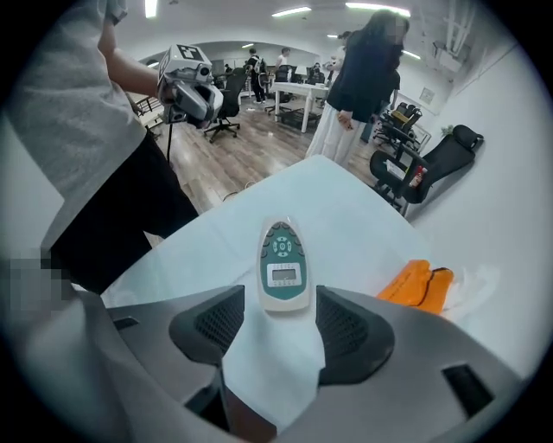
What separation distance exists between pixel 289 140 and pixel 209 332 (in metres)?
2.20

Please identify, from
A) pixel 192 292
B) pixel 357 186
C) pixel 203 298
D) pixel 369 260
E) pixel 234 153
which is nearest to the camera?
pixel 203 298

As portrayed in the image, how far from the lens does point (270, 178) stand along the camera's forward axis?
23.9 cm

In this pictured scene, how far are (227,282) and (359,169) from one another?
2.03m

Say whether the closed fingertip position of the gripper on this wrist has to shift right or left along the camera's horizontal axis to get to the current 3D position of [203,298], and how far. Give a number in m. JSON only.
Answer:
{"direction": "left", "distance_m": 0.045}

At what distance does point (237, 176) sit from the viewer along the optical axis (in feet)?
4.37

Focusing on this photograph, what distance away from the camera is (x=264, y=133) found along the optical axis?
6.220 feet

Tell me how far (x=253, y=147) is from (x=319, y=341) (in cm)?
197.2

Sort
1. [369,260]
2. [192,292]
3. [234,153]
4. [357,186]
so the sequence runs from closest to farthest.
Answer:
[192,292] < [369,260] < [357,186] < [234,153]

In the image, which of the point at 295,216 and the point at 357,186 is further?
the point at 357,186

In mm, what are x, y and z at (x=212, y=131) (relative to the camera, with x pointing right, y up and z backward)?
(-1180, 1688, -1950)

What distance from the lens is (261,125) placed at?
2076mm

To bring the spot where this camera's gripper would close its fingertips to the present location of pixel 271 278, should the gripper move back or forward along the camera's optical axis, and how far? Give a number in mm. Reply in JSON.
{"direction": "forward", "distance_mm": 25}

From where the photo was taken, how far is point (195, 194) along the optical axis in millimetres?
1186

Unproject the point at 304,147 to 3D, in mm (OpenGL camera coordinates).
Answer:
(393, 1095, -1709)

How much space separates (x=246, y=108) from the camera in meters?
2.70

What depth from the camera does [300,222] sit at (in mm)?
191

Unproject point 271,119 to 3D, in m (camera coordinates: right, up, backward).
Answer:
(-0.118, 2.130, -2.269)

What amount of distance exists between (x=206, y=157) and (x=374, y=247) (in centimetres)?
197.7

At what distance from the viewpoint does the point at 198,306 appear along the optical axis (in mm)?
64

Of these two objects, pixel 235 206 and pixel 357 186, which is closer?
pixel 235 206

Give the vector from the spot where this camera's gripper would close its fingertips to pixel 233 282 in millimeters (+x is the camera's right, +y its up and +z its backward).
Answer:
(-46, -19, -40)

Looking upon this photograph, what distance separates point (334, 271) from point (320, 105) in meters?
4.35

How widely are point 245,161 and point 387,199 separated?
164.4 centimetres

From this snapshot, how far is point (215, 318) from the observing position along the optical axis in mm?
71

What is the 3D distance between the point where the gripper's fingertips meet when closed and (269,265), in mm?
32
